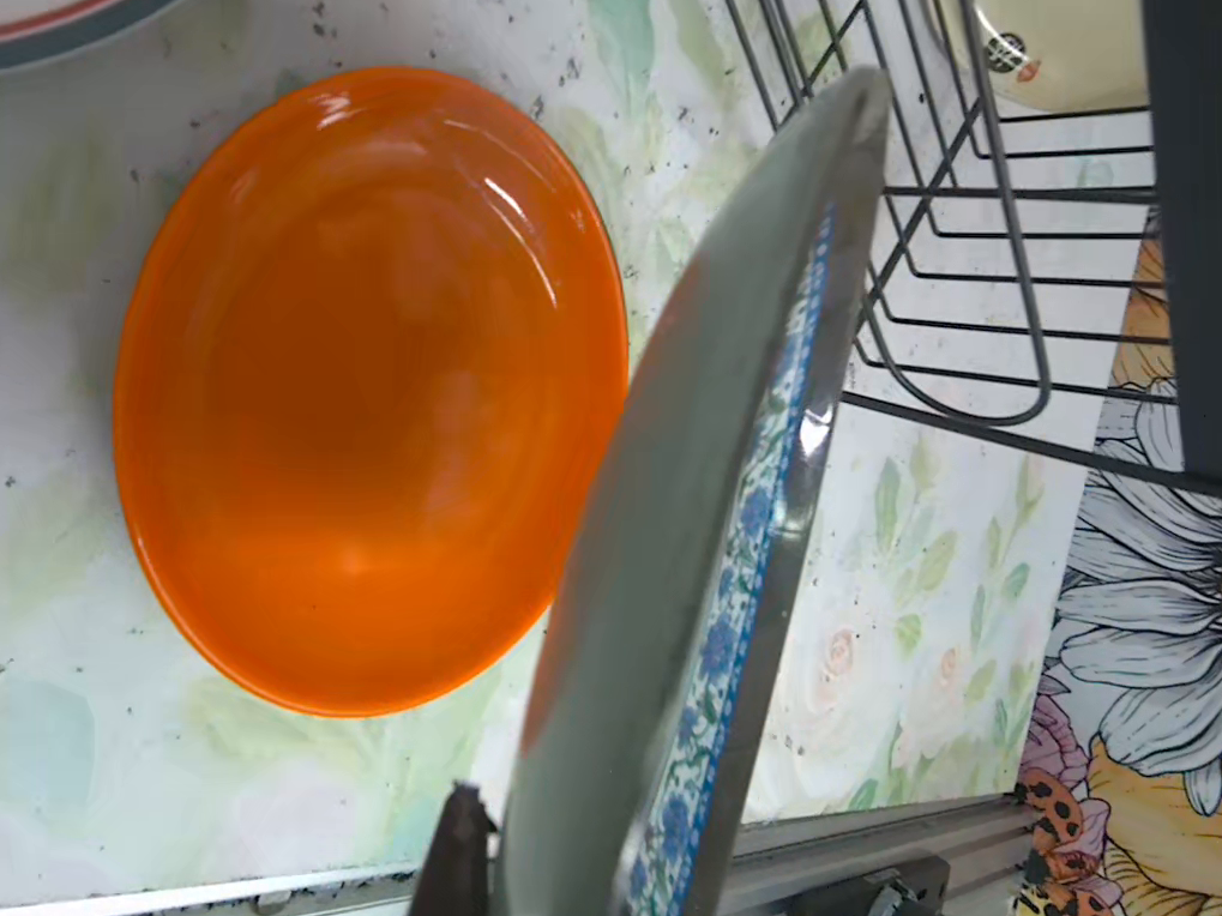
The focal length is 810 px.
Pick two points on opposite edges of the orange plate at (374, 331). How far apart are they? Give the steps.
Physical size ≈ 14.4 cm
Edge pixels: (251, 691), (475, 87)
Size in the image = √((475 − 251)² + (691 − 87)²) = 644 px
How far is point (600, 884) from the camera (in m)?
0.067
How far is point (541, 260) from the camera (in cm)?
23.5
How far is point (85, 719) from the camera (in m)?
0.185
